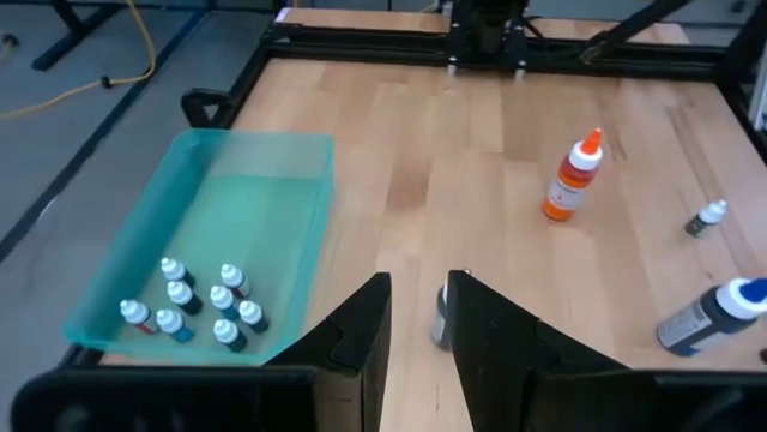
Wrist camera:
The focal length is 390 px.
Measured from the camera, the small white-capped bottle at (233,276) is 36.9 cm away.
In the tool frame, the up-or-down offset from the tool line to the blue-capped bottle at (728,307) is 10.7 cm down.
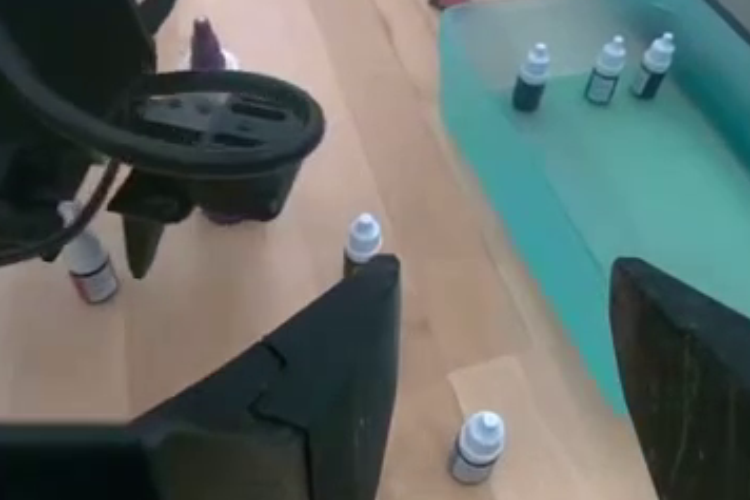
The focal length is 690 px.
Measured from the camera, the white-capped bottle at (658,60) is 46.0 cm away.
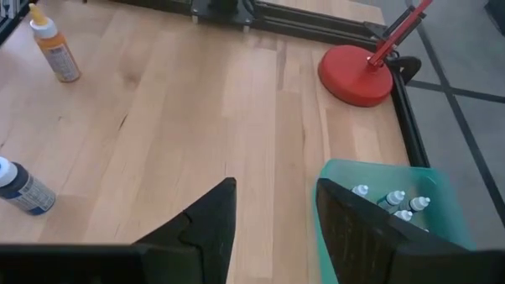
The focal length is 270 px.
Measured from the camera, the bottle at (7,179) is 26.3 cm away.
